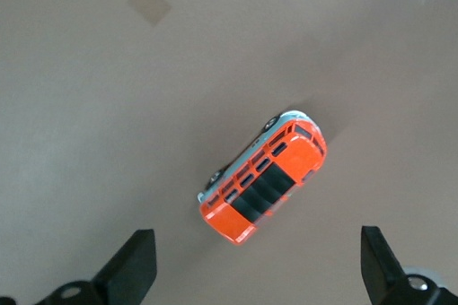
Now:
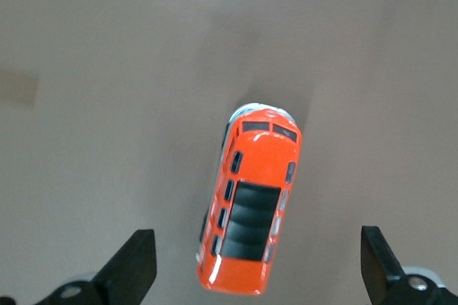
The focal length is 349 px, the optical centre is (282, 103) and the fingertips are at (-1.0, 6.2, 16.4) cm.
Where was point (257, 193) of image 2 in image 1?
[280, 177]
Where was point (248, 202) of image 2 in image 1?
[270, 179]
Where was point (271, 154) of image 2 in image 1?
[303, 157]
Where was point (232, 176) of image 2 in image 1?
[270, 156]
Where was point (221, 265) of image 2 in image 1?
[221, 210]
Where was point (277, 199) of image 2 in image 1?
[289, 188]
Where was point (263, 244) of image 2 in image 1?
[261, 212]
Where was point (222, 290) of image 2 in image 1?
[213, 226]
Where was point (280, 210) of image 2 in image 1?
[286, 196]
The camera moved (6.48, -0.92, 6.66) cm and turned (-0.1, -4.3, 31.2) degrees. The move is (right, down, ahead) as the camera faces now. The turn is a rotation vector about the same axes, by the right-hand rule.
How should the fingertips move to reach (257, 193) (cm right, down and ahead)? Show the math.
In image 1: (280, 177)
Lens distortion: small
Corrected for the turn = (280, 177) rotated by (0.1, 4.3, -31.2) degrees = (344, 160)
Disparity in x = 344 - 257 = 87 px
Pixels from centre = 344 - 282 = 62 px
Depth = (focal length × move right - pixels from centre × move ahead) / disparity = (349 × 6.48 - 62 × 6.66) / 87 = (2261.52 - 412.92) / 87 = 1848.6 / 87 = 21.2 cm
Right of the camera = (x - centre x) × depth / focal length = (257 - 282) × 21.2 / 349 = -1.5 cm
Down from the camera = (y - centre y) × depth / focal length = (193 - 103) × 21.2 / 349 = 5.5 cm
From the fingertips = (right, down, depth) - fingertips = (-1.5, 5.5, 21.2) - (-1.0, 6.2, 16.4) = (-0.5, -0.7, 4.8) cm
Between the fingers? no
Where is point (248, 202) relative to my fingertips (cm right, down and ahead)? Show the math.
In image 1: (270, 179)
Lens distortion: small
Corrected for the turn = (270, 179) rotated by (0.1, 4.3, -31.2) degrees = (336, 167)
Disparity in x = 336 - 248 = 88 px
Pixels from centre = 336 - 282 = 54 px
Depth = (focal length × move right - pixels from centre × move ahead) / disparity = (349 × 6.48 - 54 × 6.66) / 88 = (2261.52 - 359.64) / 88 = 1901.88 / 88 = 21.6 cm
Right of the camera = (x - centre x) × depth / focal length = (248 - 282) × 21.6 / 349 = -2.1 cm
Down from the camera = (y - centre y) × depth / focal length = (202 - 103) × 21.6 / 349 = 6.1 cm
From the fingertips = (right, down, depth) - fingertips = (-2.1, 6.1, 21.6) - (-1.0, 6.2, 16.4) = (-1.1, -0.1, 5.2) cm
Between the fingers? no
